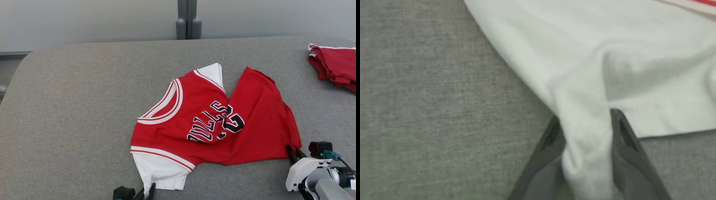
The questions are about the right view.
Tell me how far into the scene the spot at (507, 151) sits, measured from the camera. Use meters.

Approximately 0.094 m.

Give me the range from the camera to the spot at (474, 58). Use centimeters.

That's 10.4 cm.

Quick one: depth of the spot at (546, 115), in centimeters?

It's roughly 10.0 cm from the lens.

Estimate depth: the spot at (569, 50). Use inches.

Roughly 3.9 in.

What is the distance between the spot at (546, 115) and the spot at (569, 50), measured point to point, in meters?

Just about 0.028 m.

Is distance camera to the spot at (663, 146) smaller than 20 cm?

Yes

